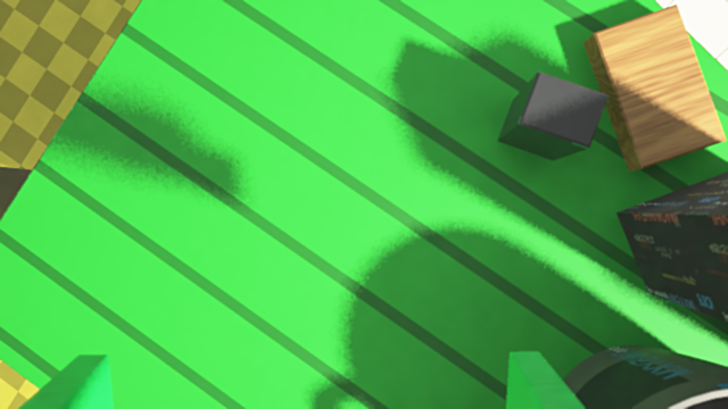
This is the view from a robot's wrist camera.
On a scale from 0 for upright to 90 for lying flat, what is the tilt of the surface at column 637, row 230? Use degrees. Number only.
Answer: 0
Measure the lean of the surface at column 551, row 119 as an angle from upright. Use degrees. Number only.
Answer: 90
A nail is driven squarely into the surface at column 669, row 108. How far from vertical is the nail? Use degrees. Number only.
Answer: 0
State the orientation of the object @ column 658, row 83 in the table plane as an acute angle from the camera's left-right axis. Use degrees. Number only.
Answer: 71
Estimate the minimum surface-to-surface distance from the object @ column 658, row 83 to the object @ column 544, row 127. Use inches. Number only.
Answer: 0.7
